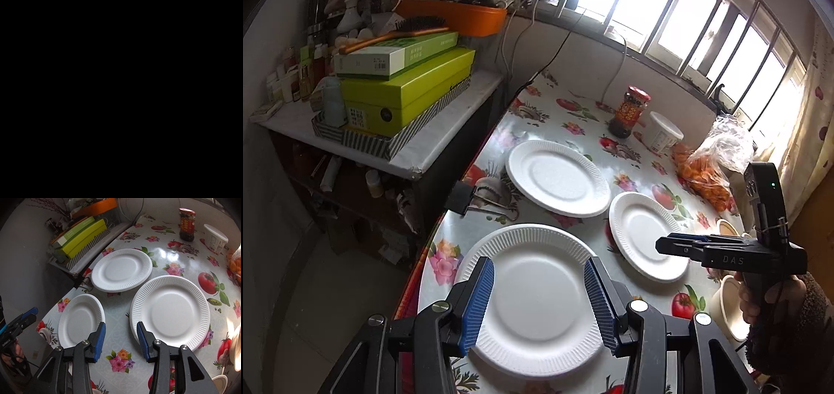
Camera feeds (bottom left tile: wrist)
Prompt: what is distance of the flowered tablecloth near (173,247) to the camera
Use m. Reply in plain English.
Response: From where the picture was taken, the flowered tablecloth near (173,247) is about 0.239 m away.

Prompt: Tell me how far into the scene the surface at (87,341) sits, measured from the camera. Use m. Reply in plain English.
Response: In this image, the depth of the surface at (87,341) is roughly 0.078 m.

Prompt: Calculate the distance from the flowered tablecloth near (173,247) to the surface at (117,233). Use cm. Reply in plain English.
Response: The direct distance between the flowered tablecloth near (173,247) and the surface at (117,233) works out to 32.8 cm.

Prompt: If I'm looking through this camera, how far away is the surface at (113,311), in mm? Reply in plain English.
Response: The surface at (113,311) lies at roughly 214 mm from the camera.

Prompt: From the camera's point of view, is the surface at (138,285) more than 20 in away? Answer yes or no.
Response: No.

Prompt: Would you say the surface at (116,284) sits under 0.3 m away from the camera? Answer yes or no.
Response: Yes.

